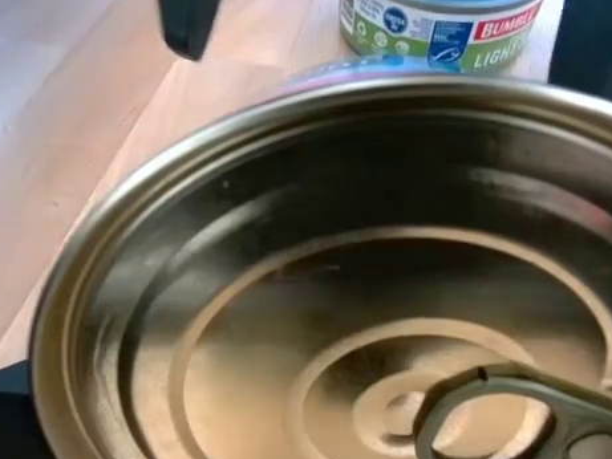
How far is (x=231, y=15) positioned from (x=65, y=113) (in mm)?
86

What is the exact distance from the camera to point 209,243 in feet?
0.21

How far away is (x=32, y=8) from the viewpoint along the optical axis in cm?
20.7

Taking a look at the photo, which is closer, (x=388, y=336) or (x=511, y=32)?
(x=388, y=336)

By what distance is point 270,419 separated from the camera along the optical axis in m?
0.08

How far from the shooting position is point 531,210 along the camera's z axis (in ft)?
0.20

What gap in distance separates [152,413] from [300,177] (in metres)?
0.05

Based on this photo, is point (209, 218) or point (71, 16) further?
point (71, 16)

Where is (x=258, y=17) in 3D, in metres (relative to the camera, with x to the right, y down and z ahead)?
(-0.022, -0.097, 0.198)

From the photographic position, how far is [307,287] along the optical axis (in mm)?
67

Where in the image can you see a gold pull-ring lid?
[400, 293]

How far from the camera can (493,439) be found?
0.08 meters

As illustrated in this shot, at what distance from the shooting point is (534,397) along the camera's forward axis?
0.237ft

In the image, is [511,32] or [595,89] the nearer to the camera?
[595,89]

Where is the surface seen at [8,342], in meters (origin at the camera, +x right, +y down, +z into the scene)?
(-0.080, 0.031, 0.118)

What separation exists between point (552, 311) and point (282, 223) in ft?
0.15

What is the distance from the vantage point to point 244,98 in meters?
0.17

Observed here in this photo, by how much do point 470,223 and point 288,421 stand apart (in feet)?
0.15
